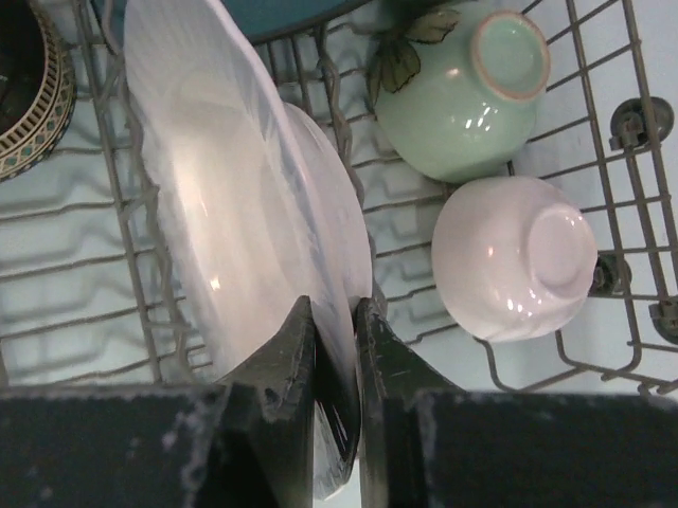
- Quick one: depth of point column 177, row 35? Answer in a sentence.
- The depth is 0.161m.
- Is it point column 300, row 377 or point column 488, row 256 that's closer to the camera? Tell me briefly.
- Closer: point column 300, row 377
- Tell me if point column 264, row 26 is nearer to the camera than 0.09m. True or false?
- False.
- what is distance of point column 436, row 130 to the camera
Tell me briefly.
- 0.271m or so.
